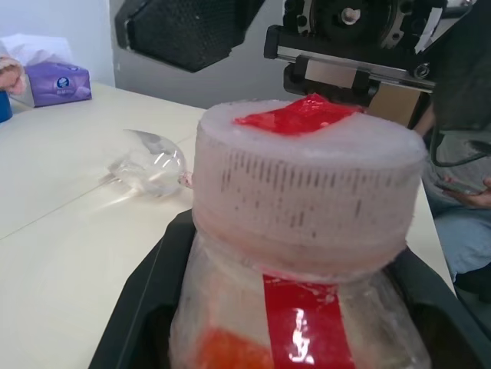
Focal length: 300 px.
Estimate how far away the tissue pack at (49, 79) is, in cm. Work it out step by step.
Actual size: about 7.6 cm
Edges: (47, 62), (53, 103)
Apparent size = sqrt((53 - 47)^2 + (103 - 62)^2) = 41 px
Distance from the camera = focal length * actual size / apparent size = 300 * 7.6 / 41 = 55.6 cm
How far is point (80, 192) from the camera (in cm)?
33.2
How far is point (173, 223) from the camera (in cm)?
7.8
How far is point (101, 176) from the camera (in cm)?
36.6
